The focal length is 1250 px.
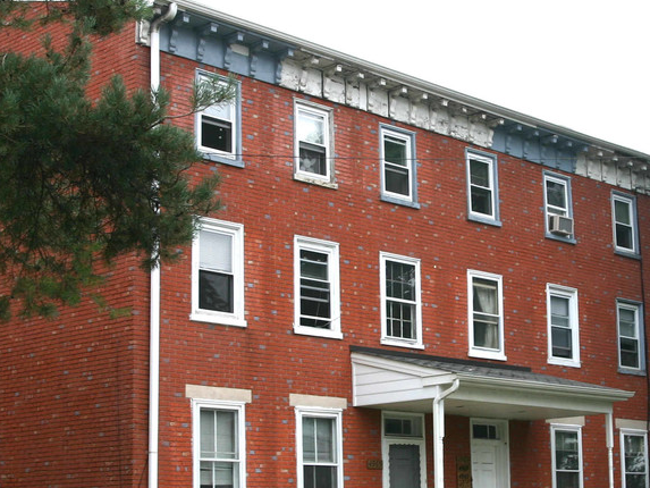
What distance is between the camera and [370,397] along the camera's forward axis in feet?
71.6

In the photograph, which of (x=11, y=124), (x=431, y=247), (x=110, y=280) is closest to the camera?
(x=11, y=124)

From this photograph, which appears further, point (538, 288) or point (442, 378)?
point (538, 288)

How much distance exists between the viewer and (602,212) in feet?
92.0

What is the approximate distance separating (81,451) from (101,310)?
227cm

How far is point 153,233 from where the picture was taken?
12.5 metres

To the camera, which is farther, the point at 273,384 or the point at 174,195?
the point at 273,384

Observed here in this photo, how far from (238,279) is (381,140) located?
4.51m

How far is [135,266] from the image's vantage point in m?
19.7

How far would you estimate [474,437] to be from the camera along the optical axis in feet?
78.3

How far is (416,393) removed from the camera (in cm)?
2099

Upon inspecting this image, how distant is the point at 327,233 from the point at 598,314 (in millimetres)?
8085

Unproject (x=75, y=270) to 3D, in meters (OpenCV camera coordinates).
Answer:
(-2.61, 0.28, 13.25)

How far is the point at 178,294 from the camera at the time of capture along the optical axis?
1995cm

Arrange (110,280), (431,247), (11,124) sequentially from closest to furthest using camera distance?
(11,124) → (110,280) → (431,247)

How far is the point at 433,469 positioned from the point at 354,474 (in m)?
1.53

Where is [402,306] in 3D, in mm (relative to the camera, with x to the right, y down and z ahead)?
(1453, 1185, 23400)

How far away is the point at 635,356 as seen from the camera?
28228 mm

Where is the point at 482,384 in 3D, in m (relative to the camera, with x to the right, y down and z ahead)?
(2.66, 2.37, 20.89)

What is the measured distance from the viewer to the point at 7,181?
12.0 m

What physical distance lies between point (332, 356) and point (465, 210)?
4.76m

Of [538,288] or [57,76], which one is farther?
[538,288]

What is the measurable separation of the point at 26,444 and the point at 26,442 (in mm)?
40
